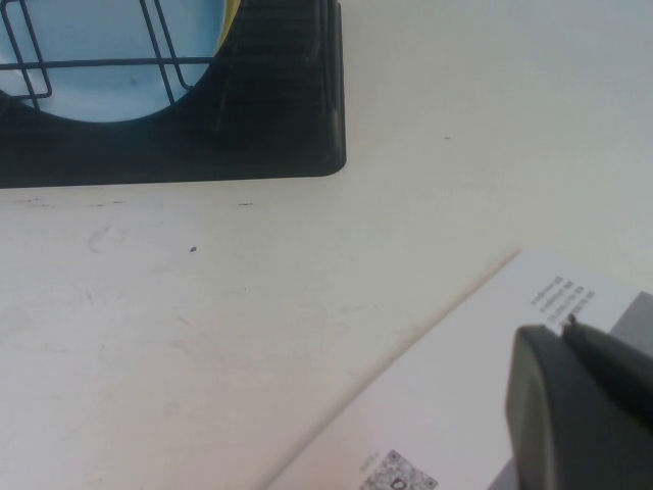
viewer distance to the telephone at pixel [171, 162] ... Not visible
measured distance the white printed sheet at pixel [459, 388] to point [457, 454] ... 3.4 centimetres
